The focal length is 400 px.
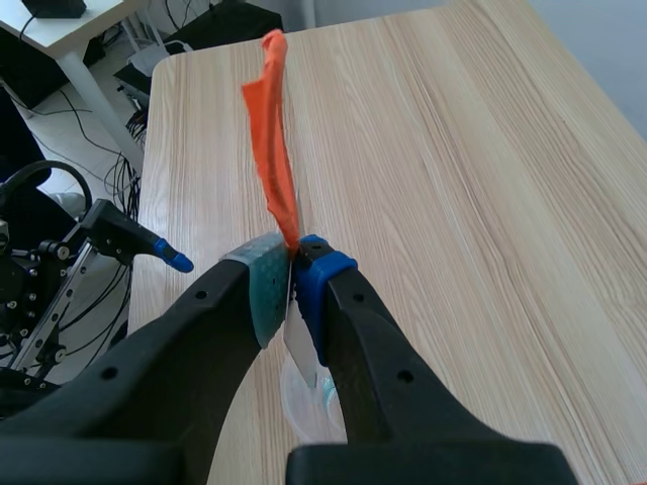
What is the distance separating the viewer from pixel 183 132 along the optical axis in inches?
21.23

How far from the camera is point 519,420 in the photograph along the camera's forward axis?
0.323 metres

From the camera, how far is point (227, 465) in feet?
1.072

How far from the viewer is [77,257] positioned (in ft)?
1.084

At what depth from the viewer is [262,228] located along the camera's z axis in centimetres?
44.5

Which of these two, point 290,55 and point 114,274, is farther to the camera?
point 114,274

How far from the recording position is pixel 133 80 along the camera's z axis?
3.079 ft

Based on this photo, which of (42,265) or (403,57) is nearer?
(42,265)

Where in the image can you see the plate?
(299, 348)

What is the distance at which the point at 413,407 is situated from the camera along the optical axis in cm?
6.0

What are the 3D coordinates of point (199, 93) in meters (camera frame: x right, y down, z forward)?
(-0.192, -0.216, 0.578)

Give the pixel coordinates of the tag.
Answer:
[274, 162]

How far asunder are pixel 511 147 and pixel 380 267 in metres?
0.229

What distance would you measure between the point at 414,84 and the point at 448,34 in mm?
127

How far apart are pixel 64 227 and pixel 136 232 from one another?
31.94 inches

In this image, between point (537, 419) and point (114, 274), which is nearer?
point (537, 419)

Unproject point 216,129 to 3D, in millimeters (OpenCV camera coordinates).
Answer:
(-154, -150, 536)

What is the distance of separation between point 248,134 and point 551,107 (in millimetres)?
396

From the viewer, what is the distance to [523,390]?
1.099ft
